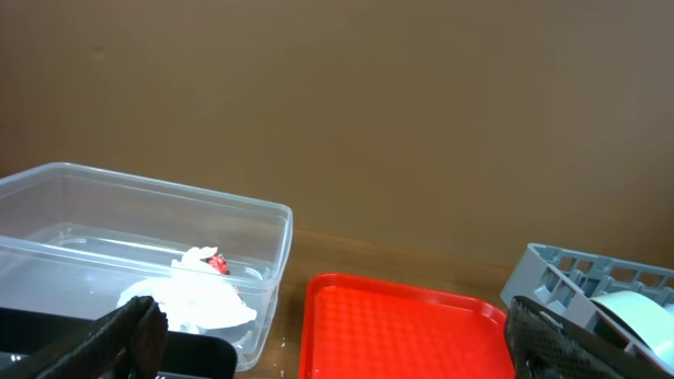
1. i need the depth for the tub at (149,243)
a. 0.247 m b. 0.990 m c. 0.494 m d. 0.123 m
c
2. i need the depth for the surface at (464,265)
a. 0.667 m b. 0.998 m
a
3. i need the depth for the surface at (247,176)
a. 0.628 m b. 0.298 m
a
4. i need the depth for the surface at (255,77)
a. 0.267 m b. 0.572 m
b
